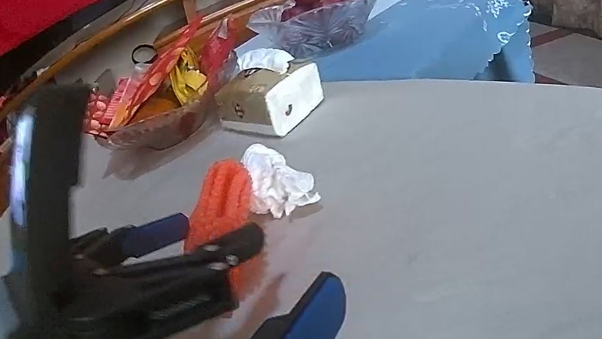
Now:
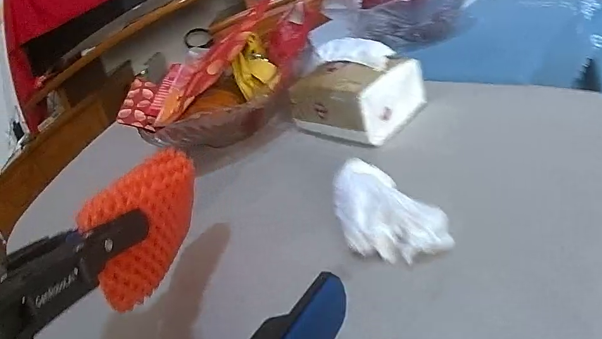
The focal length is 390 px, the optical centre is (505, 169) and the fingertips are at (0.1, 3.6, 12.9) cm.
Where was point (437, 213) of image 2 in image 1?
[309, 177]
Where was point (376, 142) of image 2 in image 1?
[281, 133]
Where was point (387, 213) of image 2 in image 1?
[273, 180]
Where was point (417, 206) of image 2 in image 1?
[296, 174]
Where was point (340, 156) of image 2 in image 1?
[253, 147]
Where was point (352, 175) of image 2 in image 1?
[251, 155]
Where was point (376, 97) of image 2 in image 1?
[280, 96]
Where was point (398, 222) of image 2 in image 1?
[281, 186]
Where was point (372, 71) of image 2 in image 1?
[277, 75]
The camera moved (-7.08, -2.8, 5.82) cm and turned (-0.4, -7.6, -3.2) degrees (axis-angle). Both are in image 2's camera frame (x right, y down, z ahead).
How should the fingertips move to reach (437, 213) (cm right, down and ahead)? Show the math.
In image 1: (309, 177)
Lens distortion: too large to triangulate
Depth by eye ≈ 22.1 cm
Right of the camera = (x - centre x) * depth / focal length = (437 - 505) * 22.1 / 390 = -3.9 cm
Down from the camera = (y - centre y) * depth / focal length = (213 - 169) * 22.1 / 390 = 2.5 cm
Offset = (right, down, depth) - fingertips = (-3.9, 2.5, 22.1) - (0.1, 3.6, 12.9) = (-4.0, -1.1, 9.2) cm
Between the fingers? no
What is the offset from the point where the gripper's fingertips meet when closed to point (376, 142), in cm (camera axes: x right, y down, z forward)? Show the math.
In image 1: (281, 133)
Lens distortion: too large to triangulate
Depth by eye ≈ 33.5 cm
Right of the camera ≈ -11.6 cm
Down from the camera ≈ -2.5 cm
Offset = (right, down, depth) - fingertips = (-11.6, -2.5, 33.5) - (0.1, 3.6, 12.9) = (-11.7, -6.1, 20.6) cm
Between the fingers? no
